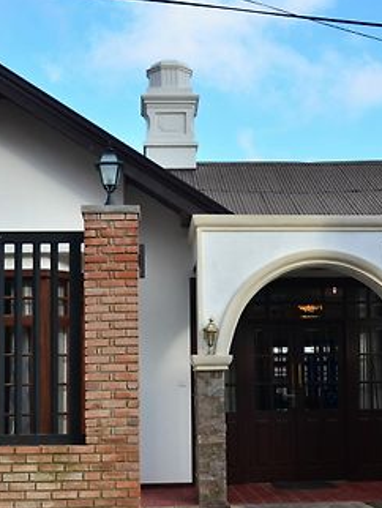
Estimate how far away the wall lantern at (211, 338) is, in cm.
982.8
